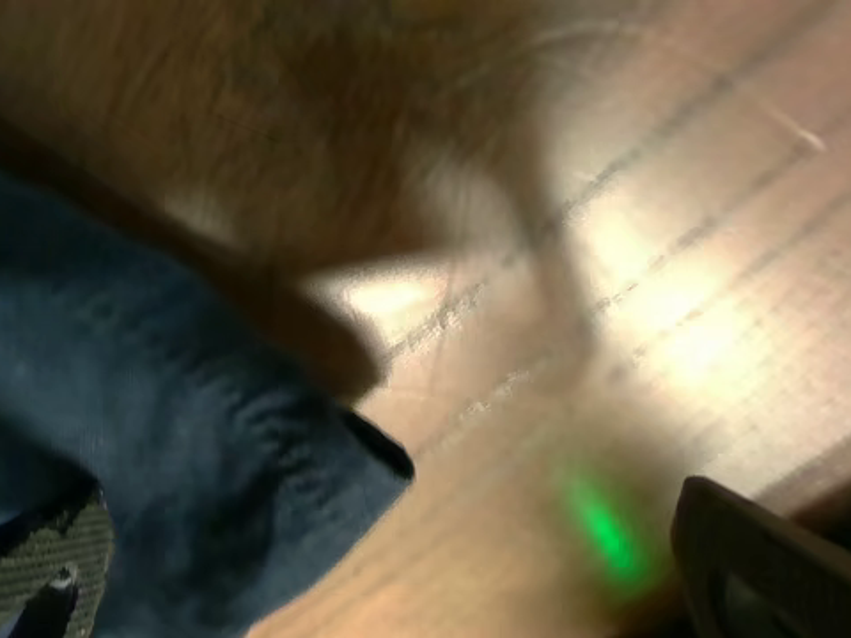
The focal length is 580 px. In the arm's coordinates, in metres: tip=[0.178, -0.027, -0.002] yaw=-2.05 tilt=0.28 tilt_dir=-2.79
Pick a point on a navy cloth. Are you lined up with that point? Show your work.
Navy cloth: pixel (43, 362)
Spot straight below the gripper: (369, 457)
Error right in the image ≈ -0.045 m
Error up in the image ≈ 0.033 m
Image right, in the arm's axes = (cos(yaw), sin(yaw)) = (cos(-2.05), sin(-2.05)) = (-0.461, -0.887)
Image up, in the arm's axes = (-sin(yaw), cos(yaw)) = (0.887, -0.461)
Move = error right × image right + error up × image up = -0.045 × (-0.461, -0.887) + 0.033 × (0.887, -0.461) = (0.050, 0.025) m
Goal = tip + move = (0.178, -0.027) + (0.050, 0.025) = (0.228, -0.002) m
Length of the move = √(0.050² + 0.025²) = 0.056 m
Lined up (within 0.02 m)? 0.056 ≥ 0.02, so no
